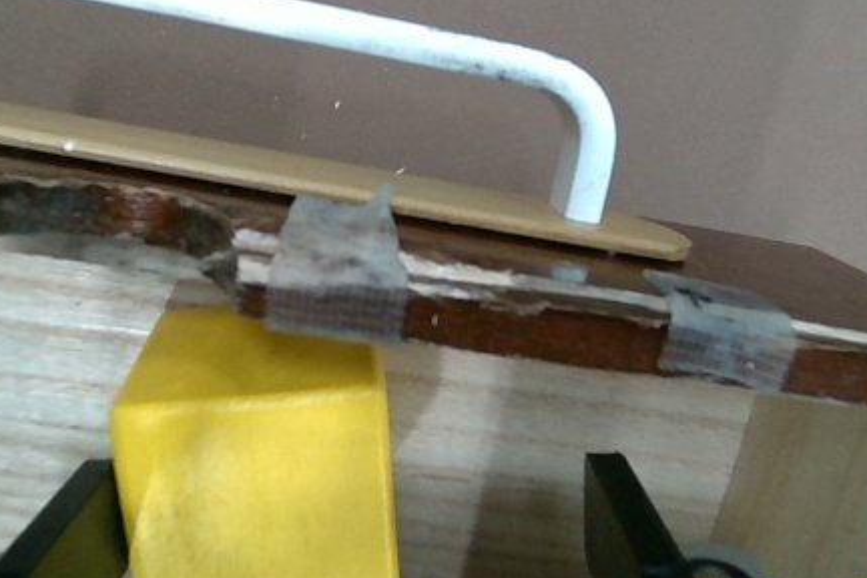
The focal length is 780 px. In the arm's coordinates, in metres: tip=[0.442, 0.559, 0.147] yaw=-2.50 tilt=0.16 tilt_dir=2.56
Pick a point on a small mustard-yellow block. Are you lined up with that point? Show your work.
Small mustard-yellow block: at (265, 478)
Spot straight below the gripper: (357, 470)
Offset right in the picture ≈ -0.015 m
Offset up in the picture ≈ 0.016 m
Picture right, in the arm's axes = (cos(yaw), sin(yaw)) = (cos(-2.50), sin(-2.50)) = (-0.801, -0.598)
Picture up, in the arm's axes = (-sin(yaw), cos(yaw)) = (0.598, -0.801)
Move = offset right * picture right + offset up * picture up = -0.015 * (-0.801, -0.598) + 0.016 * (0.598, -0.801) = (0.022, -0.004) m
Goal = tip + move = (0.442, 0.559) + (0.022, -0.004) = (0.464, 0.555) m
Length of the move = sqrt(0.022^2 + (-0.004)^2) = 0.022 m
Lined up (within 0.02 m)? 0.022 >= 0.02, so no
